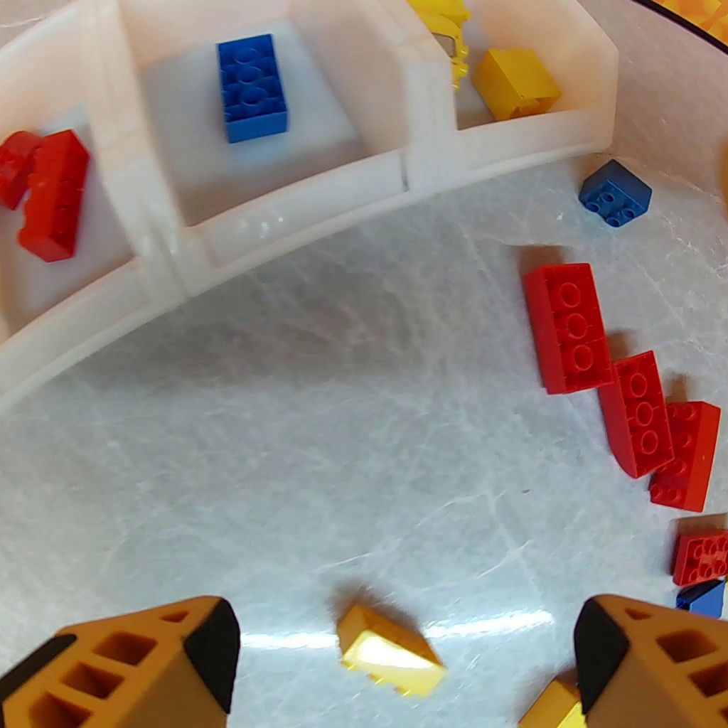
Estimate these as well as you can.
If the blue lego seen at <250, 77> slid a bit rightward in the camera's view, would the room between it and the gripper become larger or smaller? smaller
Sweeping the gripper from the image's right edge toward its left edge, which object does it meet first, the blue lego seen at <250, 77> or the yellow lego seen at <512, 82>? the yellow lego
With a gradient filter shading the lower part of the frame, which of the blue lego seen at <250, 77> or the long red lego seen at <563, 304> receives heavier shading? the long red lego
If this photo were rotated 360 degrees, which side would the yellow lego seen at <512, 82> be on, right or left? right
